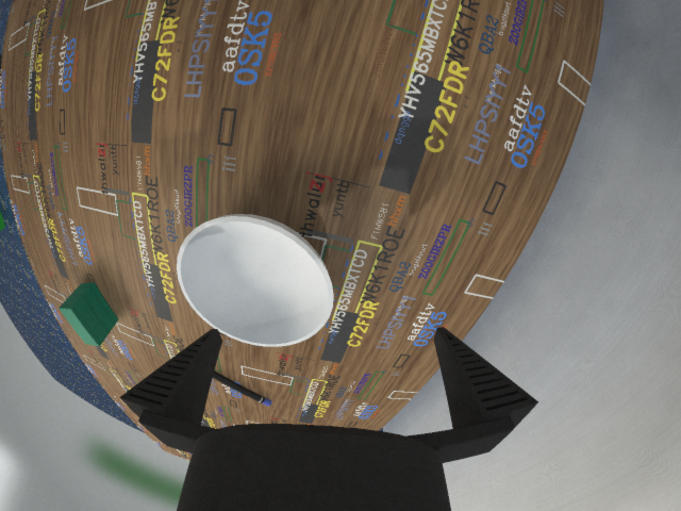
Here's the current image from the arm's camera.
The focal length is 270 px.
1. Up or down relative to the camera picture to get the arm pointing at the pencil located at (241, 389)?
down
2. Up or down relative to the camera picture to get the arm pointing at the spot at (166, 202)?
up
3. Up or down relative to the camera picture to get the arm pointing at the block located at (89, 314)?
down
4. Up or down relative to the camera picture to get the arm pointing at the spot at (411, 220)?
up
